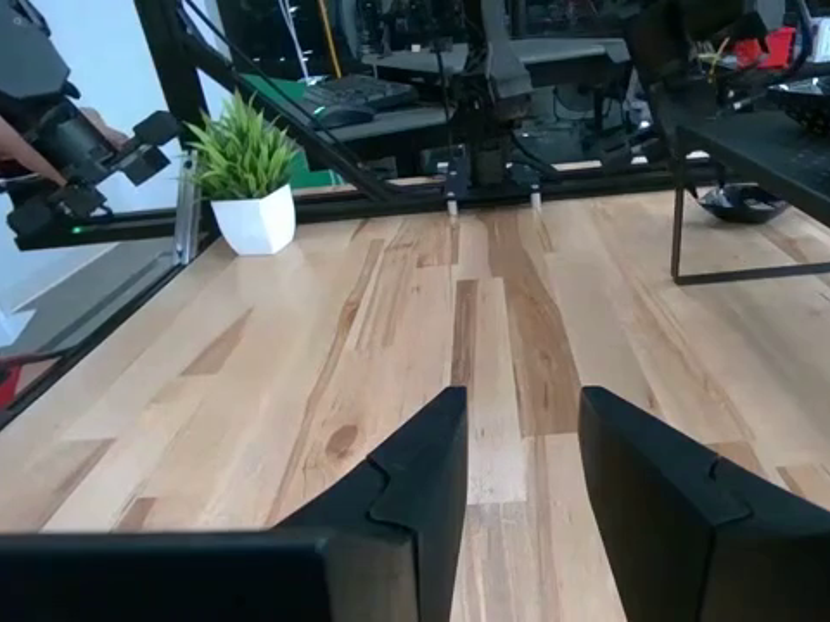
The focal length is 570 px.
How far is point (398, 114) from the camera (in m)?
0.953
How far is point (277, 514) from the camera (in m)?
0.302
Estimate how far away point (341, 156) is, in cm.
72.3
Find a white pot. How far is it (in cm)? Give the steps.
Pixel: (256, 223)
Opposite edges: (221, 232), (294, 216)
Size in the image = sqrt((294 - 221)^2 + (232 - 216)^2) = 75 px
Physical size ≈ 8.0 cm
Depth = focal length * physical size / size in the image = 570 * 8.0 / 75 = 60.8 cm
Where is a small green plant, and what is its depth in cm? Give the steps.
Pixel: (246, 149)
Opposite edges: (195, 179), (278, 128)
Size in the image = sqrt((278 - 195)^2 + (179 - 128)^2) = 97 px
Physical size ≈ 10.1 cm
Depth = focal length * physical size / size in the image = 570 * 10.1 / 97 = 59.4 cm
